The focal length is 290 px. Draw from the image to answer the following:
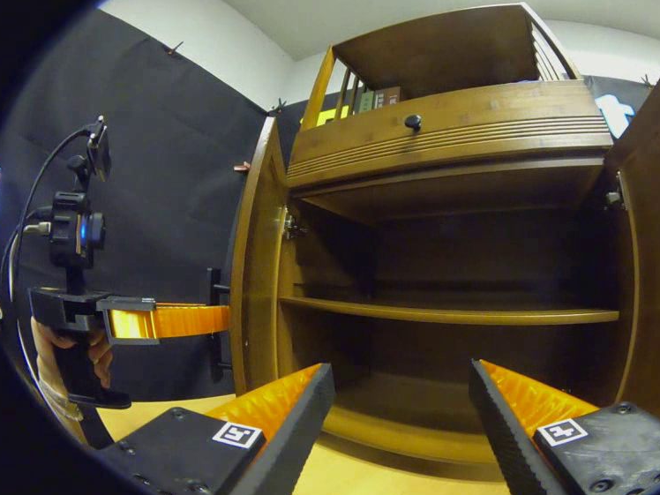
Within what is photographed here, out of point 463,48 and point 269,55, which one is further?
point 269,55

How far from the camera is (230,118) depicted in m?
1.104

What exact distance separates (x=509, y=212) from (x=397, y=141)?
386 millimetres

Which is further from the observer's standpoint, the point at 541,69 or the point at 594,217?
the point at 541,69

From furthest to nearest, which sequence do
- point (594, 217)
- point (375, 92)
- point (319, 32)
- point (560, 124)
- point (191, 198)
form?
point (319, 32) → point (191, 198) → point (375, 92) → point (594, 217) → point (560, 124)

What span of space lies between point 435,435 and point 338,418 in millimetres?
204

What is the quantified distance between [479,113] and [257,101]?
1834 millimetres

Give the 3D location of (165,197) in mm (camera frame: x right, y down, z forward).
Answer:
(-601, -188, 876)

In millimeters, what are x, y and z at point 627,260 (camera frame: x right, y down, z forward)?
(309, 21, 174)

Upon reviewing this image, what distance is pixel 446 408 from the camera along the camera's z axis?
0.526 m

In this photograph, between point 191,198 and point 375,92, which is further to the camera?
point 191,198

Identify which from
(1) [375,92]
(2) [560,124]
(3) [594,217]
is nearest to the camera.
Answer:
(2) [560,124]

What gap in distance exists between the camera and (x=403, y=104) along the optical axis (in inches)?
16.25

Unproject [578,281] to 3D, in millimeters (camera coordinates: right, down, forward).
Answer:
(551, 96, 452)

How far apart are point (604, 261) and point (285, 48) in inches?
103.12

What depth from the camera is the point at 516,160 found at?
0.289 meters

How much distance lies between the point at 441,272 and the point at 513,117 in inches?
18.60

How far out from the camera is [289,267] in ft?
1.811

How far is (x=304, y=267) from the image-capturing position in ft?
1.932

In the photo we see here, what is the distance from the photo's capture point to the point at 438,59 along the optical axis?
612mm

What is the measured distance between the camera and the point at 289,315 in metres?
0.539

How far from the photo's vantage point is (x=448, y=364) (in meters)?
0.634

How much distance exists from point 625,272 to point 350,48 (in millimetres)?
899
